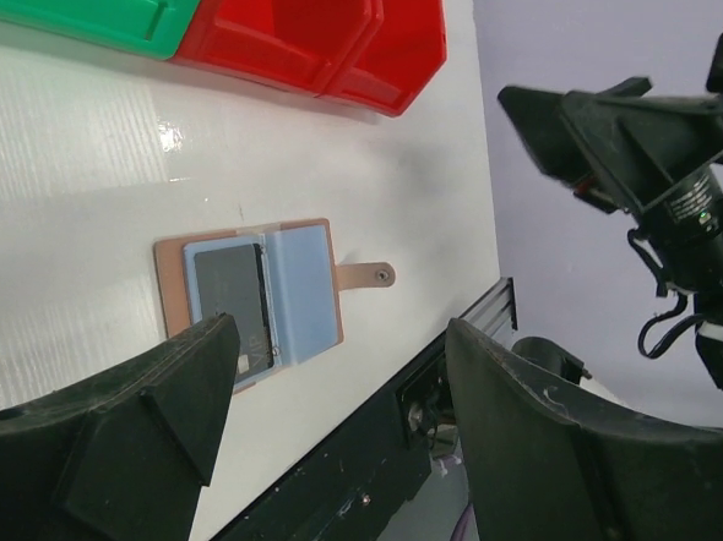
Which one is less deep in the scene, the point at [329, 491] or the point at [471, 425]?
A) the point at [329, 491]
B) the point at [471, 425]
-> B) the point at [471, 425]
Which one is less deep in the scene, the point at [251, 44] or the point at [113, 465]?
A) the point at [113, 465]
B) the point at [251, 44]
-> A) the point at [113, 465]
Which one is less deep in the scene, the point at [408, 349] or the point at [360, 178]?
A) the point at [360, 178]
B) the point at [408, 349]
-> A) the point at [360, 178]
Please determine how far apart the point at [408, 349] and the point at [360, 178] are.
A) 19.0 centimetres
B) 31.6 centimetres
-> A) 19.0 centimetres
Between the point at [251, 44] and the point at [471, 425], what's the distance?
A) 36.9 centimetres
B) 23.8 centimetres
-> B) 23.8 centimetres
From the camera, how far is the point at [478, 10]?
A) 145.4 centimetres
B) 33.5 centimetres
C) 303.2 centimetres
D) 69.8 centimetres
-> D) 69.8 centimetres
